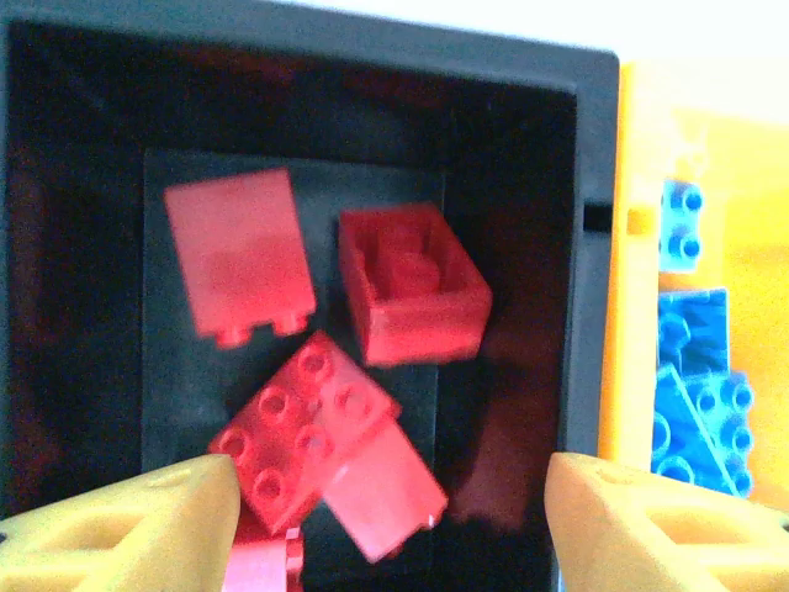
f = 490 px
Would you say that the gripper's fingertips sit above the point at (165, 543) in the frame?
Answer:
Yes.
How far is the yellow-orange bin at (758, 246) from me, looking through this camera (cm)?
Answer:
18.2 cm.
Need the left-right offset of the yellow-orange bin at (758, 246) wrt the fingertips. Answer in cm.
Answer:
14.1 cm right.
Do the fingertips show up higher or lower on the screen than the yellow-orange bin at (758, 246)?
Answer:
Lower.
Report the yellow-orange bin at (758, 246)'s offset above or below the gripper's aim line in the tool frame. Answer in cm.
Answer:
1.0 cm up.
